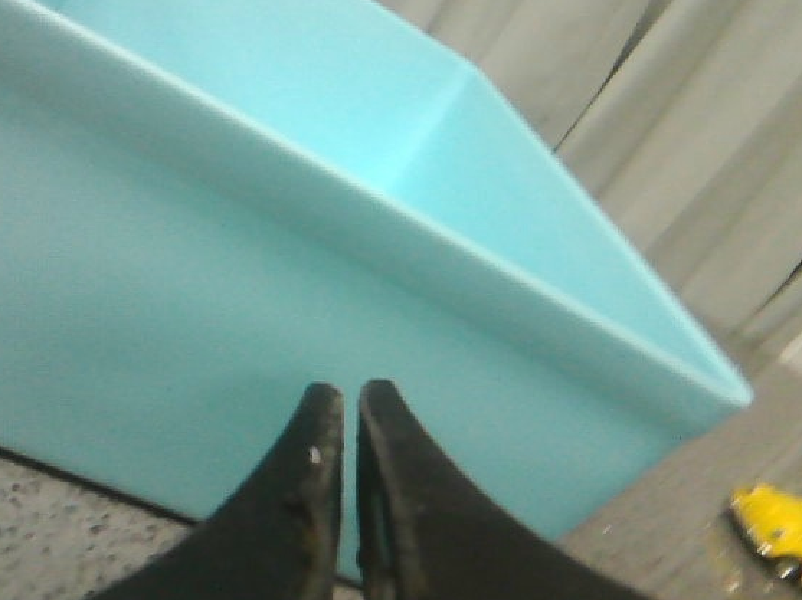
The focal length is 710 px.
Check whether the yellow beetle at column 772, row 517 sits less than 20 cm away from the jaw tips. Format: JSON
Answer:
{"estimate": false}
